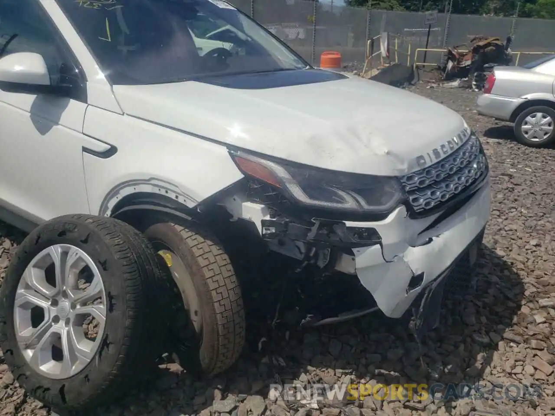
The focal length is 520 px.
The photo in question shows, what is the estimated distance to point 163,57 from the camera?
298 centimetres

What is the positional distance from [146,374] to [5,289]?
83 cm

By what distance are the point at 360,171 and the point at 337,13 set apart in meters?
16.3

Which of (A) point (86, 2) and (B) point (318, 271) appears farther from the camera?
(A) point (86, 2)

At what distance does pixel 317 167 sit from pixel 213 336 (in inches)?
35.7

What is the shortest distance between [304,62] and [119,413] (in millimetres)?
2743

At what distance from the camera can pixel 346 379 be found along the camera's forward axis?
105 inches

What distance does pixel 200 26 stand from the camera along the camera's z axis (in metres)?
3.47

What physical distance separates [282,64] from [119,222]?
5.86ft

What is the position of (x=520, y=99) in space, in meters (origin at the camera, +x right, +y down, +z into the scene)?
(3.65, -1.62, 7.85)

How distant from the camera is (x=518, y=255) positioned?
4.04 metres

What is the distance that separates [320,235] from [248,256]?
24.1 inches

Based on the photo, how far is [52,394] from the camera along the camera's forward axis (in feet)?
7.56

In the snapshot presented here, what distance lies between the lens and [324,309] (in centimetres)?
271

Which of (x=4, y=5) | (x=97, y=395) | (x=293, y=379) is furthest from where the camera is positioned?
(x=4, y=5)

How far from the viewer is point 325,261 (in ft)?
7.61

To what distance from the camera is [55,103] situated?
2.80 m

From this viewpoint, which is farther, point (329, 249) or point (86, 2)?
point (86, 2)

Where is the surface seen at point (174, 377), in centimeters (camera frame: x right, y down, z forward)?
(-51, 85, 262)

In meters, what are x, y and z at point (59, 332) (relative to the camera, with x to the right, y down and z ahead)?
(-0.99, 0.57, 2.39)

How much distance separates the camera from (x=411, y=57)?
62.7 feet

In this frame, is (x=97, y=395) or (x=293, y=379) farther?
(x=293, y=379)

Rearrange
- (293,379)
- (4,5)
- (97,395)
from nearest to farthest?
(97,395) → (293,379) → (4,5)
